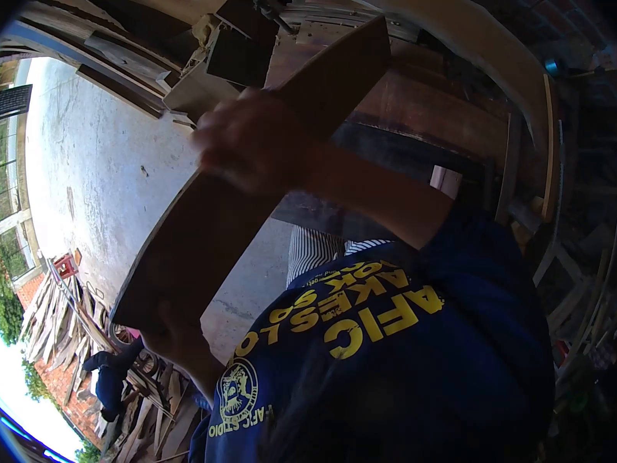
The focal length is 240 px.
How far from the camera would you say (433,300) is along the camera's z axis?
8.02 inches

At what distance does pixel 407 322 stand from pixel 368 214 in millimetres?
131

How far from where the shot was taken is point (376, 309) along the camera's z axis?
219mm

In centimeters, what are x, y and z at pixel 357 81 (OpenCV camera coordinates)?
(7.9, -24.1, 32.0)

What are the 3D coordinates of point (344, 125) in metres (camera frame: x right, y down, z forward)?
(0.080, -0.232, 0.478)

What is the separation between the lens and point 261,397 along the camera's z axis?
18.8cm

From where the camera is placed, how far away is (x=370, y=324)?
0.684ft

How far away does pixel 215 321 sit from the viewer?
1.980 meters

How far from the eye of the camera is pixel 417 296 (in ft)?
0.710

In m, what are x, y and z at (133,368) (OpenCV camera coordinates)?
(-1.838, 1.438, 1.656)

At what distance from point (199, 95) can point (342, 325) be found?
854mm

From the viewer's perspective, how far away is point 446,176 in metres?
0.430

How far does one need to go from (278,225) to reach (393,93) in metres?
1.138

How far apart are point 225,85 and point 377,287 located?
81.2cm

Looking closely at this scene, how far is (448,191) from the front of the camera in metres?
0.436

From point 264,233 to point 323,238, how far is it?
0.873 m

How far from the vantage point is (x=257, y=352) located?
234mm
